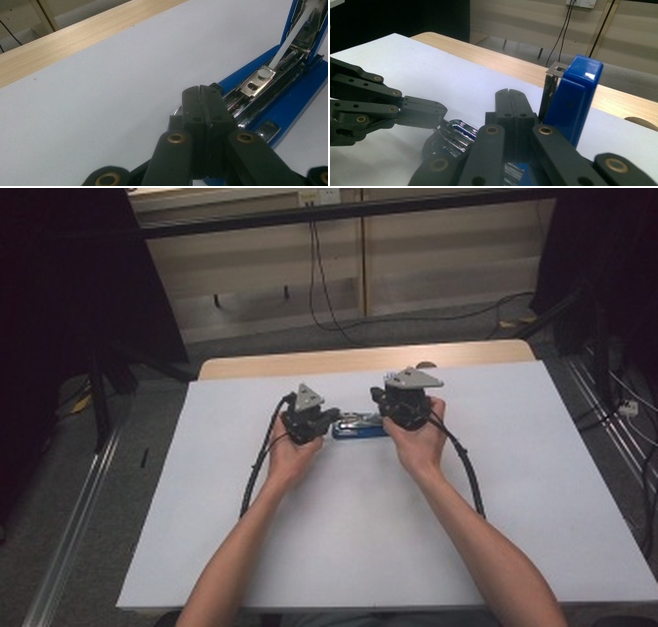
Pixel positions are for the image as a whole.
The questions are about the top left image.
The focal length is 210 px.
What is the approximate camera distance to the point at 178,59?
0.194 m

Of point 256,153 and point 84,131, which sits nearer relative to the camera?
point 256,153

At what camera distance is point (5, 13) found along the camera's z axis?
106.0 cm

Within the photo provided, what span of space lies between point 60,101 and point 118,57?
6.4 centimetres

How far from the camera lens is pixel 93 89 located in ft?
0.585

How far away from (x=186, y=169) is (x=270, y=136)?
0.081 metres

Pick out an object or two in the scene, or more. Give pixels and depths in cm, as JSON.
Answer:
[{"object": "metal rail", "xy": [258, 79], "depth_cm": 12.5}]

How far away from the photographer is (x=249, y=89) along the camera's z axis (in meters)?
0.121

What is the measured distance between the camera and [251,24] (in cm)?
21.9

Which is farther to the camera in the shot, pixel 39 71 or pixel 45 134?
pixel 39 71

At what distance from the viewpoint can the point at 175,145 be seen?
0.221 feet

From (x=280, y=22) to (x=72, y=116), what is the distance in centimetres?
22.2

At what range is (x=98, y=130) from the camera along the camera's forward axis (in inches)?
5.90

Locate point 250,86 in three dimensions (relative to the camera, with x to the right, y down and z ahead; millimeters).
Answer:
(52, -4, 123)

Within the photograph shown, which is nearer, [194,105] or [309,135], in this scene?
[194,105]

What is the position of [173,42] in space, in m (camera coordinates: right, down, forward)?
(0.010, -0.051, 0.211)

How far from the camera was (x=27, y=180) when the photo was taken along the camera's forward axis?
132 mm

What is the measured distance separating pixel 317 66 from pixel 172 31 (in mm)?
137
